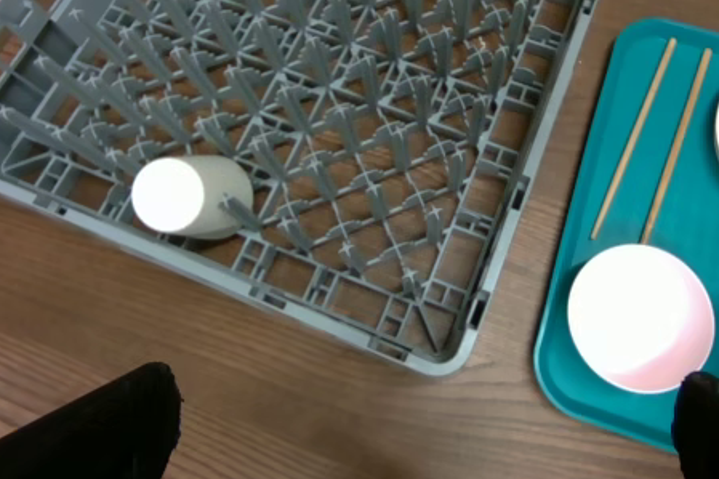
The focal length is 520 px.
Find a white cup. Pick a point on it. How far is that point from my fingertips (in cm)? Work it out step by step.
Where the fingertips would meet: pixel (424, 394), depth ~ 9.5 cm
White cup: pixel (183, 185), depth ~ 39.1 cm
Ahead = object depth - fingertip depth = 39.1 - 9.5 = 29.6 cm
Right of the fingertips ~ -18.5 cm
Down from the fingertips ~ -5.3 cm
Total distance = sqrt(ahead**2 + right**2 + down**2) = sqrt(29.6**2 + (-18.5)**2 + (-5.3)**2) = 35.3 cm
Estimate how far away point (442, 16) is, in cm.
54.7
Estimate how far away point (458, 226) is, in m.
0.48
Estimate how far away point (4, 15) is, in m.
0.45
